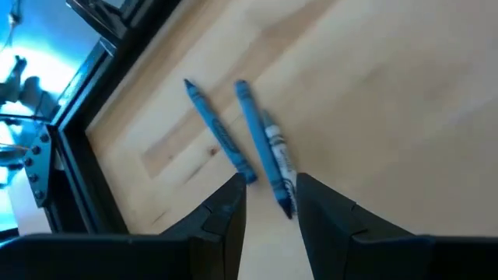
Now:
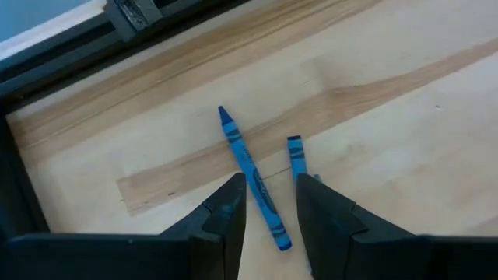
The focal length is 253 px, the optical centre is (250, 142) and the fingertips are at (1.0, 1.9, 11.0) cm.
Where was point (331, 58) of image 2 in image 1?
[258, 4]
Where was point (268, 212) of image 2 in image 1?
[232, 153]
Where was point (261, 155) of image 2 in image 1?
[222, 107]
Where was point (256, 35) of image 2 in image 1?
[202, 8]
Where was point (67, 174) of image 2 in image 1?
[116, 159]
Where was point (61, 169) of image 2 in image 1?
[112, 157]
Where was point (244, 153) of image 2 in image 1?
[207, 110]
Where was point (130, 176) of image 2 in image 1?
[146, 151]
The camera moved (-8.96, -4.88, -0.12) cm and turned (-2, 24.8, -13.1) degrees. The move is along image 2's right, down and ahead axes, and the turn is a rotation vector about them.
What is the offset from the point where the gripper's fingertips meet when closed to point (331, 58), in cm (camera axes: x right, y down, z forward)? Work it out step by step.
Match in image 1: (258, 4)
Lens distortion: small
Without the rotation = (258, 4) rotated by (2, -24.8, 13.1) degrees = (179, -23)
Shift in x = 179 - 331 = -152 px
Pixels from centre = 179 - 250 = -71 px
Depth = (focal length * move right - pixels from centre * move ahead) / shift = (253 * (-8.96) - (-71) * (-0.12)) / (-152) = (-2266.88 - 8.52) / (-152) = -2275.4 / (-152) = 15.0 cm
Right of the camera = (x - centre x) * depth / focal length = (331 - 250) * 15.0 / 253 = 4.8 cm
Down from the camera = (y - centre y) * depth / focal length = (58 - 142) * 15.0 / 253 = -5.0 cm
Offset = (right, down, depth) - fingertips = (4.8, -5.0, 15.0) - (1.0, 1.9, 11.0) = (3.8, -6.9, 4.0) cm
Between the fingers? no
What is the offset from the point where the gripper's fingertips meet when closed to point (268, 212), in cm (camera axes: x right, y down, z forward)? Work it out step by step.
Match in image 1: (232, 153)
Lens distortion: small
Without the rotation = (232, 153) rotated by (2, -24.8, 13.1) degrees = (110, 126)
Shift in x = 110 - 268 = -158 px
Pixels from centre = 110 - 250 = -140 px
Depth = (focal length * move right - pixels from centre * move ahead) / shift = (253 * (-8.96) - (-140) * (-0.12)) / (-158) = (-2266.88 - 16.8) / (-158) = -2283.68 / (-158) = 14.5 cm
Right of the camera = (x - centre x) * depth / focal length = (268 - 250) * 14.5 / 253 = 1.0 cm
Down from the camera = (y - centre y) * depth / focal length = (212 - 142) * 14.5 / 253 = 4.0 cm
Offset = (right, down, depth) - fingertips = (1.0, 4.0, 14.5) - (1.0, 1.9, 11.0) = (0.0, 2.1, 3.5) cm
Between the fingers? no
